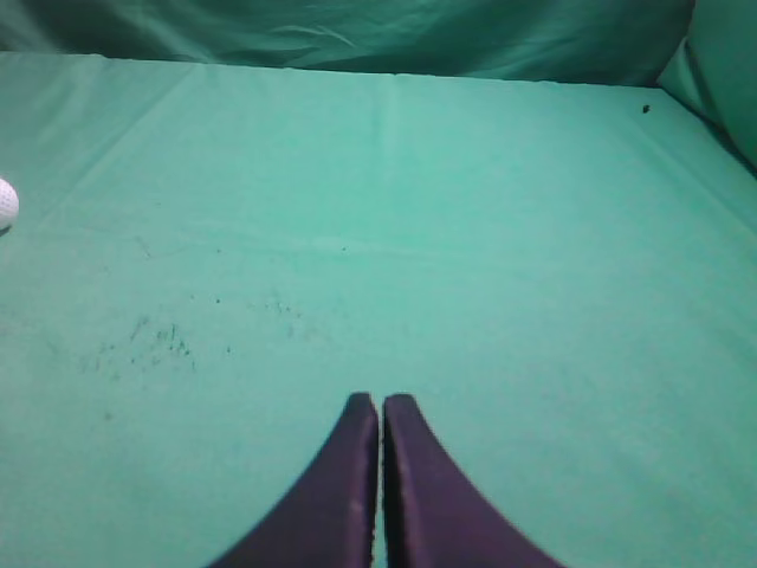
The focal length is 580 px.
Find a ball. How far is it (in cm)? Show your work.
Position in the image: (5, 204)
Opposite edges: (9, 184), (9, 228)
Apparent size = 228 - 184 = 44 px
True size ≈ 3.2 cm
Distance = focal length * true size / apparent size = 580 * 3.2 / 44 = 42.2 cm
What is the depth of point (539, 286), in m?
0.38
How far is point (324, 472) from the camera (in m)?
0.08
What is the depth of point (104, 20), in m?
0.73
